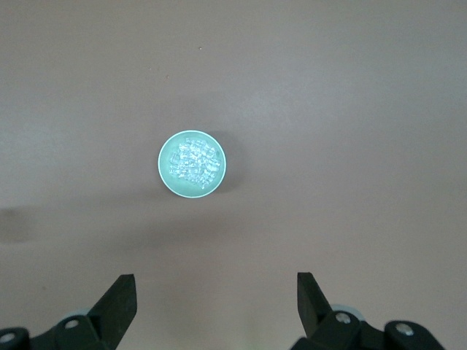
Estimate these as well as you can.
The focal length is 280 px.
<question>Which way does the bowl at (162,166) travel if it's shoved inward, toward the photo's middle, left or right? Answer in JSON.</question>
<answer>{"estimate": "right"}</answer>
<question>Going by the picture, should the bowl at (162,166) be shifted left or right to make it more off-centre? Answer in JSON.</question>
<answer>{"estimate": "left"}</answer>
